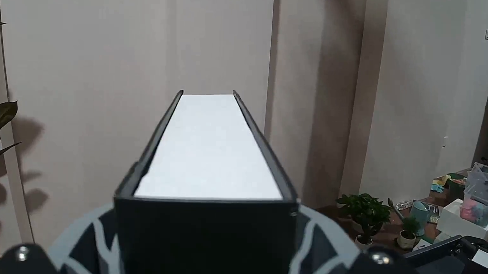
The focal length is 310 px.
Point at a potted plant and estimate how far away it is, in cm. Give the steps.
Pixel: (364, 210)
Edge pixels: (338, 199), (379, 230)
Span in the image = √((379 - 338)² + (230 - 199)²) = 51 px
Real span ≈ 31.8 cm
Distance = focal length × real span / span in the image = 310 × 31.8 / 51 = 193.3 cm
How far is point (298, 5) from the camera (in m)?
1.779
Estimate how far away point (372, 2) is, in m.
1.853
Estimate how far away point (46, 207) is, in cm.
162.7
